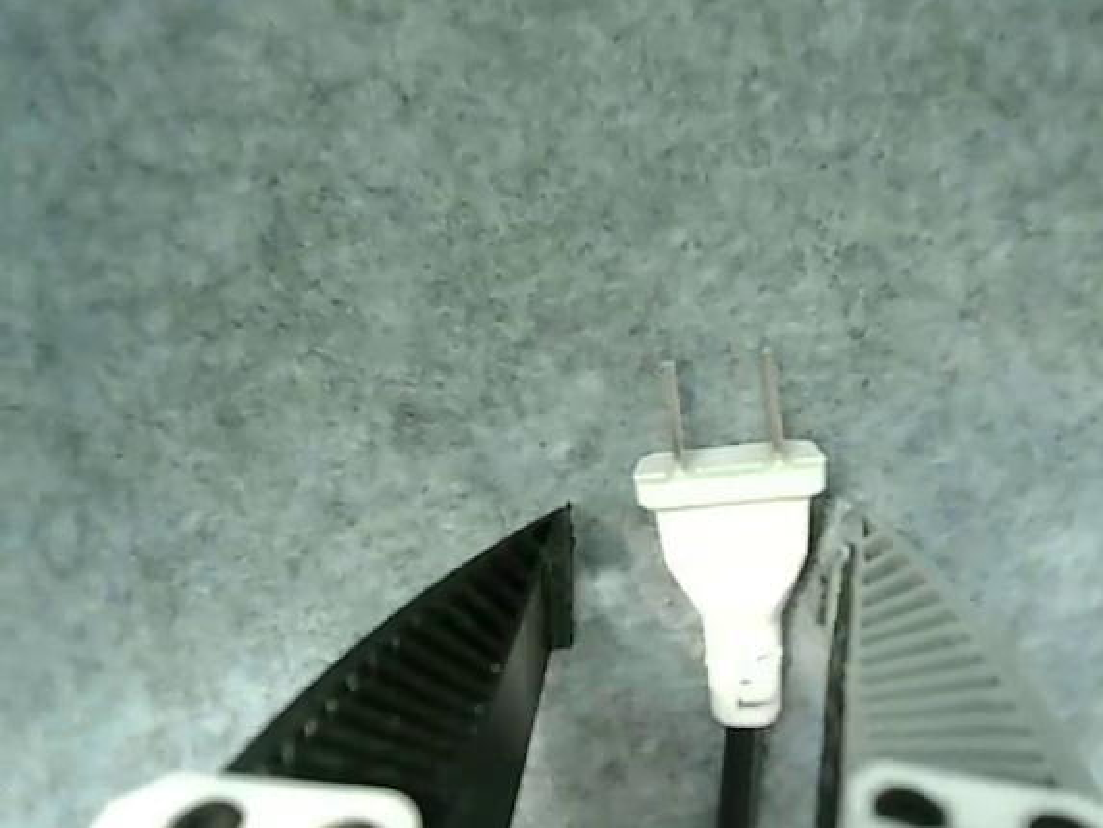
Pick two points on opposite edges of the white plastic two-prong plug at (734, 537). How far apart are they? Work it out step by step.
Physical span ≈ 2.0 cm
Endpoints: (656, 522), (807, 551)
Span in pixels = √((807 − 656)² + (551 − 522)²) = 154 px
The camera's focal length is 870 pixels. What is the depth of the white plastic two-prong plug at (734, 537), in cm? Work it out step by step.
Distance from the camera = focal length × physical span / span in pixels = 870 × 2.0 / 154 = 11.3 cm
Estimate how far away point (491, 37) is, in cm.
10.3
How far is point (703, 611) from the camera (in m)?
0.117
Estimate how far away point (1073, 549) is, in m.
0.114
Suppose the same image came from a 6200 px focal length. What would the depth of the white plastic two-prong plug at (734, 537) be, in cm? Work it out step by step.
Distance from the camera = focal length × physical span / span in pixels = 6200 × 2.0 / 154 = 80.5 cm
